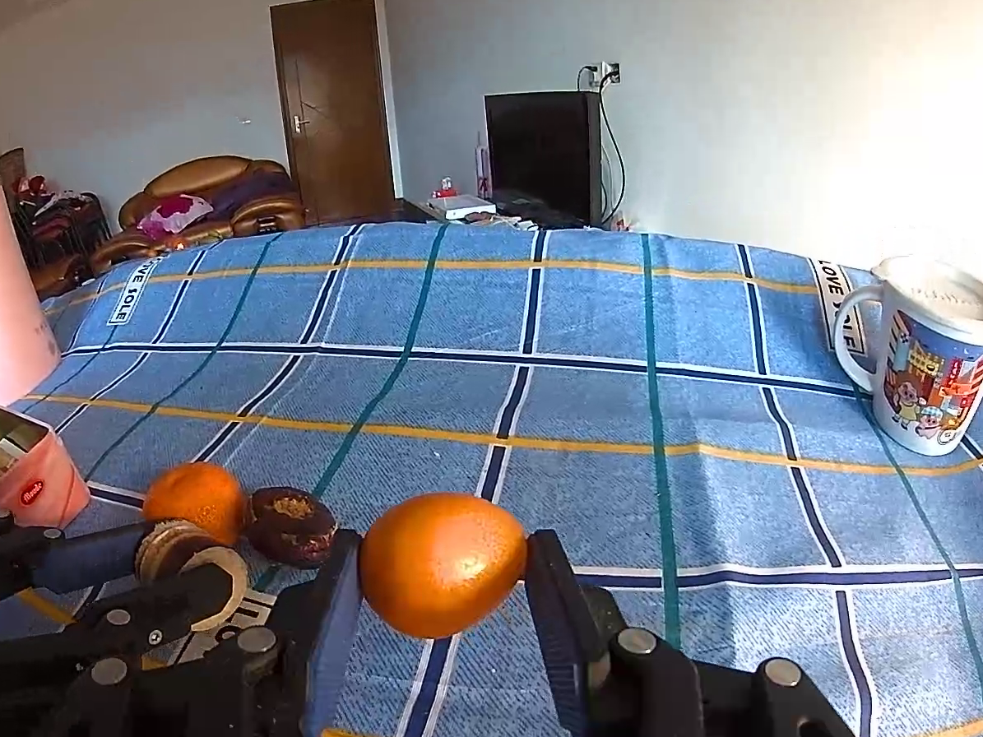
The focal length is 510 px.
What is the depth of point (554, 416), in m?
0.259
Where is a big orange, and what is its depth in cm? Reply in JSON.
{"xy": [442, 560], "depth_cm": 10.3}
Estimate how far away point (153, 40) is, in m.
2.694
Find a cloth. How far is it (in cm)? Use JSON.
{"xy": [515, 368], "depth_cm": 30.3}
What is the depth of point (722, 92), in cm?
93.2
